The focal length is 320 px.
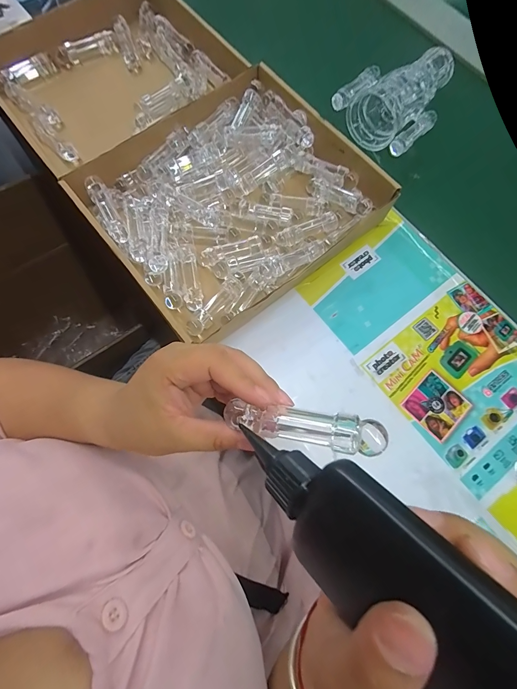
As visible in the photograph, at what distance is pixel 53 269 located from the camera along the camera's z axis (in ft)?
2.801

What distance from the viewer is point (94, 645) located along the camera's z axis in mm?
171

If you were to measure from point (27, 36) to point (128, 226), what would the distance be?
340 mm

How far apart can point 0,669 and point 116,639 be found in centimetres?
5.2

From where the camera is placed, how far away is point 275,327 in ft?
1.318

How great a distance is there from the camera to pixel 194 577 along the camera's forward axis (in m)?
0.227

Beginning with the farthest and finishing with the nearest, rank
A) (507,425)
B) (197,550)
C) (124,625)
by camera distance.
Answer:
(507,425) → (197,550) → (124,625)

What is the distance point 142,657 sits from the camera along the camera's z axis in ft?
0.589

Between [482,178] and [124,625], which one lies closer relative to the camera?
[124,625]

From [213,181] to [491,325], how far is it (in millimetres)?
392

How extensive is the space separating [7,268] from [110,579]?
848 mm

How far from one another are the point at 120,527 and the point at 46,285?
879 mm

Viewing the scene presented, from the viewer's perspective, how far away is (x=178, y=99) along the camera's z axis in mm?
469

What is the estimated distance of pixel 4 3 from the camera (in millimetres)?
543

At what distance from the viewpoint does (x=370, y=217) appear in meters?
0.386

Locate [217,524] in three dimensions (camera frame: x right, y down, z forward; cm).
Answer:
(-4.3, 18.8, 33.8)

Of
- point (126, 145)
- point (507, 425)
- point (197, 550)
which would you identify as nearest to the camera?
point (197, 550)

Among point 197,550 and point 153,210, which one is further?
point 153,210

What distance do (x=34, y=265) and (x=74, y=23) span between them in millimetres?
517

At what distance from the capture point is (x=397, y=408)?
1.234 feet

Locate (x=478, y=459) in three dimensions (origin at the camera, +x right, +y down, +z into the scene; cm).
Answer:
(24.6, 12.9, 36.3)

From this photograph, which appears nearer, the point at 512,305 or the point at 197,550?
the point at 197,550

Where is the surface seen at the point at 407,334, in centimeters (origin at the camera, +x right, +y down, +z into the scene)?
(18.3, -1.3, 39.9)
